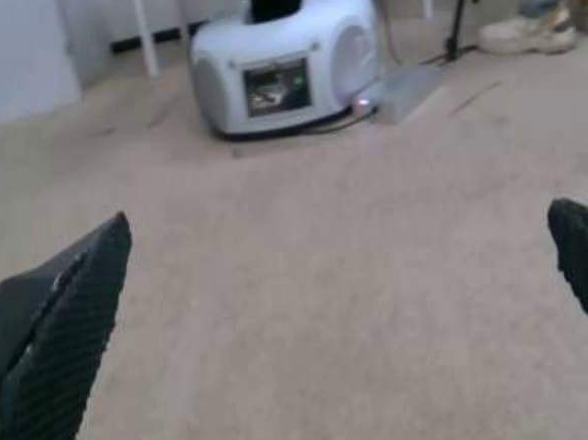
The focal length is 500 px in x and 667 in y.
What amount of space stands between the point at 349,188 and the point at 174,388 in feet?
1.485

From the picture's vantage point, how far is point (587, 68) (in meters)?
1.163

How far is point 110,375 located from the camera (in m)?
0.683

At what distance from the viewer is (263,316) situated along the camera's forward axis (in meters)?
0.725

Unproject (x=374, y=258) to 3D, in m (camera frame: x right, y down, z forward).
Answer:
(0.128, 0.045, 0.783)

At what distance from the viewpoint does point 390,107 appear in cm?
113.0

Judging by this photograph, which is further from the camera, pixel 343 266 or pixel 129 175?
pixel 129 175

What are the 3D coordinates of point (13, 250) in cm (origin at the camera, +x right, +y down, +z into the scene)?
(-58.2, 4.7, 102.2)

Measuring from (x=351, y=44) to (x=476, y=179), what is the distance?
0.398m

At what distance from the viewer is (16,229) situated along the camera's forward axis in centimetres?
109.6

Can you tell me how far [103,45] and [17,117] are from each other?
395 mm

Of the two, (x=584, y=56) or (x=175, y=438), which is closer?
(x=175, y=438)

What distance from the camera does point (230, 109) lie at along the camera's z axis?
44.45 inches

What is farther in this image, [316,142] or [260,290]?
[316,142]

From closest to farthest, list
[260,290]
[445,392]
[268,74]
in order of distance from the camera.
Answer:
[445,392] → [260,290] → [268,74]

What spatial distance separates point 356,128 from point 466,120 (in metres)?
0.243

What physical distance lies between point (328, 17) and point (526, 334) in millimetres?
689

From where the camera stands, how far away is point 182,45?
6.916ft

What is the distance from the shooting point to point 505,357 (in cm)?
59.8

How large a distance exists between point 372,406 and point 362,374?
0.134 ft

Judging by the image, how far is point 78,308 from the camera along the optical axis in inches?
3.43

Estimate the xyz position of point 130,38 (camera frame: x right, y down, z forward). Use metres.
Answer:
(-0.692, -0.575, 2.061)

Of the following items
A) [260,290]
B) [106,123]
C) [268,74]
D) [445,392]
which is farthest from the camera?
[106,123]
